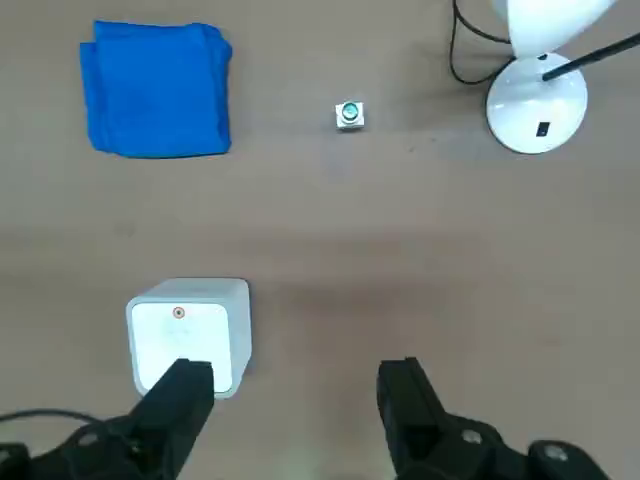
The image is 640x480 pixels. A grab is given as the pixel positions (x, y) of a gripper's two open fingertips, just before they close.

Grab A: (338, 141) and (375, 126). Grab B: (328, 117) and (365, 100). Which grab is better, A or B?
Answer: B

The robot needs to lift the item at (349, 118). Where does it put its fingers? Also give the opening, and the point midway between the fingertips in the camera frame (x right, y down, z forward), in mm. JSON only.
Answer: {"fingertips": [[349, 97], [350, 134]], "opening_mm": 49, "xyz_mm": [37, -176, 530]}

